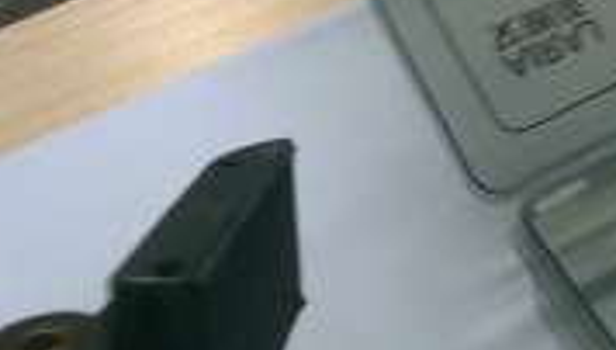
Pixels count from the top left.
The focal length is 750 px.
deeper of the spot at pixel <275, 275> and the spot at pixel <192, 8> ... spot at pixel <192, 8>
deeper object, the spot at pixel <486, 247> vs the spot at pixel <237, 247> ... spot at pixel <486, 247>
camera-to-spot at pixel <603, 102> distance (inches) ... 7.5
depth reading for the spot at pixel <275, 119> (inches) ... 9.5
